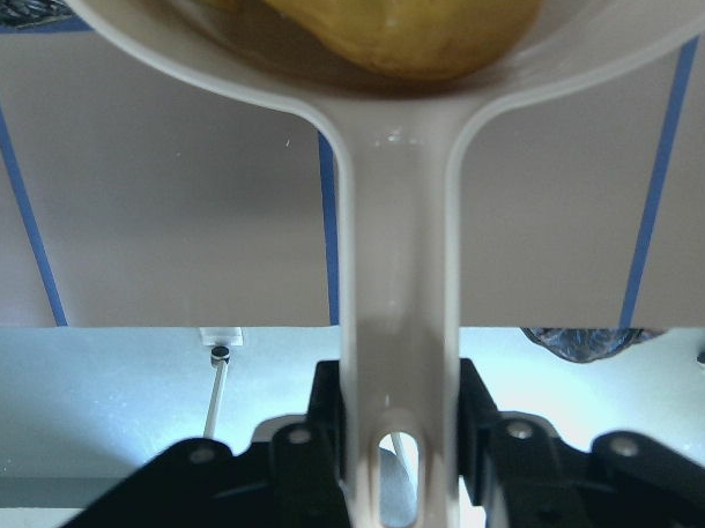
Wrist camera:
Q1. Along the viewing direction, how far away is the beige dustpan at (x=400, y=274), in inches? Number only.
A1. 5.4

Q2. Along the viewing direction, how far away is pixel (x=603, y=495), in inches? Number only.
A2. 4.0

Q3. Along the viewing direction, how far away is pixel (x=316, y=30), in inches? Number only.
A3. 6.4

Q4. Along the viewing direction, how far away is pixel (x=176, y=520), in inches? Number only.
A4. 3.5

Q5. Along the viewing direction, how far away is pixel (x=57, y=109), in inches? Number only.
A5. 15.0

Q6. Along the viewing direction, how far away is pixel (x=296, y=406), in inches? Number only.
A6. 57.4

